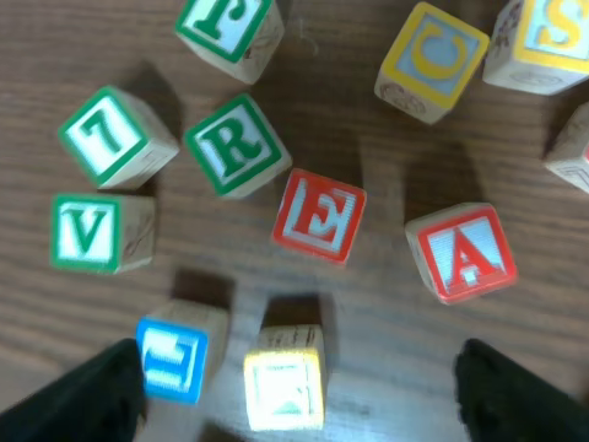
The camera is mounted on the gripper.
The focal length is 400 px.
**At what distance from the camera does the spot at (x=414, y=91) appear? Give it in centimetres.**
~14.4 cm.

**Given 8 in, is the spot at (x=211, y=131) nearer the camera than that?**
Yes.

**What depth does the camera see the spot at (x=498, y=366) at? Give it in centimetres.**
~7.8 cm.

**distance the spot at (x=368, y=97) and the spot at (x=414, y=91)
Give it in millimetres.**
~34 mm.

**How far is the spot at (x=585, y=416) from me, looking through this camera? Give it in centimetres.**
~6.0 cm.

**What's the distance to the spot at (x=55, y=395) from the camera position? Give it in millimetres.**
~66 mm.

